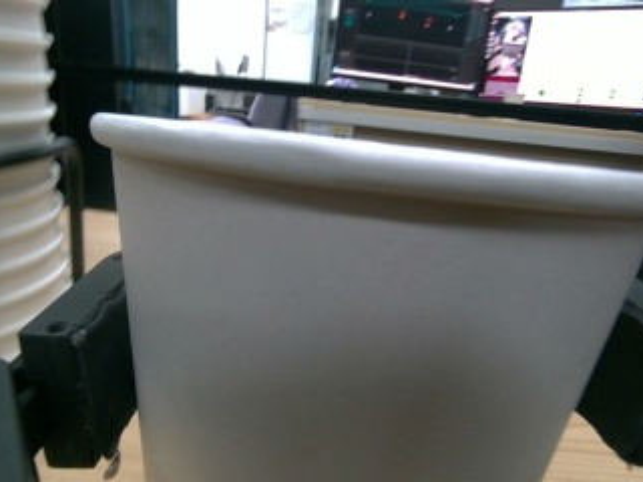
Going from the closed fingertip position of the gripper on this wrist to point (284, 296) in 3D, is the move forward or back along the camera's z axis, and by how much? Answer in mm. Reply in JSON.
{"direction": "back", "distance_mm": 60}

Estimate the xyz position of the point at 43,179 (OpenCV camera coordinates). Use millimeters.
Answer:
(-115, -25, 175)

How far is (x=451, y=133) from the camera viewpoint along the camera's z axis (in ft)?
4.939

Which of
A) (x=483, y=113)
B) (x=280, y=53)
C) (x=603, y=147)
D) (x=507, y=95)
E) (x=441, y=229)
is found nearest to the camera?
(x=441, y=229)

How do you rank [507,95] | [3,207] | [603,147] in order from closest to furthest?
[3,207] < [603,147] < [507,95]

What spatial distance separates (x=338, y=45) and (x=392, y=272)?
6.025ft

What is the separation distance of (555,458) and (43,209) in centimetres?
26.1

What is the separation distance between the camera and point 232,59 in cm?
413.4

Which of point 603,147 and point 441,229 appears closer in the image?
point 441,229

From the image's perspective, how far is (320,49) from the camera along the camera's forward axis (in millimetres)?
4344

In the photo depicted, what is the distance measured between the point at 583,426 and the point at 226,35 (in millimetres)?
4404

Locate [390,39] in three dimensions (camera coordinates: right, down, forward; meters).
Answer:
(0.273, -0.797, 1.725)

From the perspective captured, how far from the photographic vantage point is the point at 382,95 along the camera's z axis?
113.3cm

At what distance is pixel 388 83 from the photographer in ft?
5.877

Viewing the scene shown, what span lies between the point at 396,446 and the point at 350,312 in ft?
0.071

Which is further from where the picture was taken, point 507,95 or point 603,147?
point 507,95

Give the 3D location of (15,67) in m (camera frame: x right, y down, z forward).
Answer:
(-0.109, -0.062, 0.150)

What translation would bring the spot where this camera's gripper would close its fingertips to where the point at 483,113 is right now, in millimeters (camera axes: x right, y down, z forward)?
(401, -328, 997)

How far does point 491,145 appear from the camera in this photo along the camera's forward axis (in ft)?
5.022

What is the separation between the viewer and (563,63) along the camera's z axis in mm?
1695

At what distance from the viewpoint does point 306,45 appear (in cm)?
432.5

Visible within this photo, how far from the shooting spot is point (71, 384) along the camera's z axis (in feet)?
0.208

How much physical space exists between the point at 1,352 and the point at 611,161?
1741 mm

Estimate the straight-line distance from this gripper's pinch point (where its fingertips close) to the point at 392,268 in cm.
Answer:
6.4

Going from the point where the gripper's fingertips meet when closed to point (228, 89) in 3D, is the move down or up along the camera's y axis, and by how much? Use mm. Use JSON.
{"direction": "up", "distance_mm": 404}

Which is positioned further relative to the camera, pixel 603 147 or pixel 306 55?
pixel 306 55
